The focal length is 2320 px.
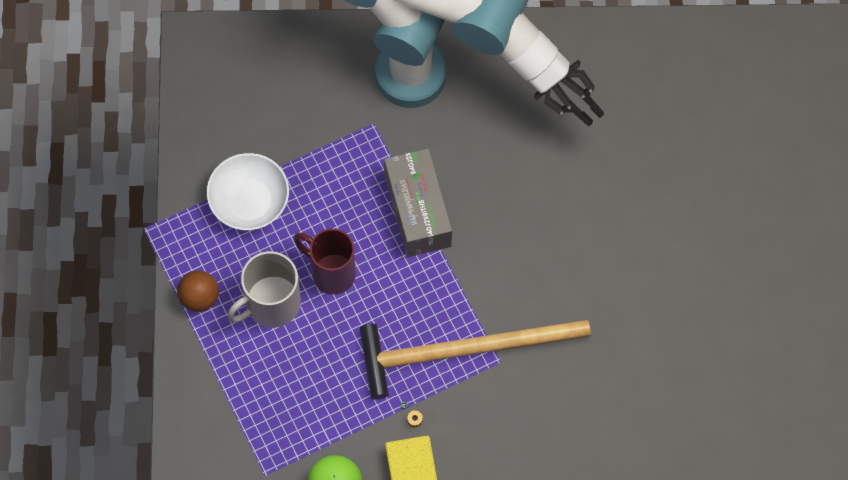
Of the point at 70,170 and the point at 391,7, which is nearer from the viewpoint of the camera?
the point at 391,7

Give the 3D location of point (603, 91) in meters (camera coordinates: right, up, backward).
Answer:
(0.279, 0.231, -3.600)

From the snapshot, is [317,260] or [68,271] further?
[68,271]

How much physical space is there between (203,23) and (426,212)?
0.49 m

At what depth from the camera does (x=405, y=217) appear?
11.316ft

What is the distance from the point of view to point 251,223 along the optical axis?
11.512 feet

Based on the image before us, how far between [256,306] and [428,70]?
0.47m

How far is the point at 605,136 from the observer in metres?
3.58

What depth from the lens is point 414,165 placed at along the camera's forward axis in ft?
11.41

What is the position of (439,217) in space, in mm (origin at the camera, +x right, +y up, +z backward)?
(23, 34, -3450)

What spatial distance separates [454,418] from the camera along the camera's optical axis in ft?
11.22

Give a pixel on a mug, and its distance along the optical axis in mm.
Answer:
[330,259], 3497 mm

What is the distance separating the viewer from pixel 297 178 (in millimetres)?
3545

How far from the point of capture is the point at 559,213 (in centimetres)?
353.1

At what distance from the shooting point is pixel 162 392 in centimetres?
342.9

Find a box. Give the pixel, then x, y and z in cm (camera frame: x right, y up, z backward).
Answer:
(417, 202), at (-1.0, 5.6, -345.7)

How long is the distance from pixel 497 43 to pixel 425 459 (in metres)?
0.61

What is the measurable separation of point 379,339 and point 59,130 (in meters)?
1.29

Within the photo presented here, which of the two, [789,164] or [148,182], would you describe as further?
[148,182]
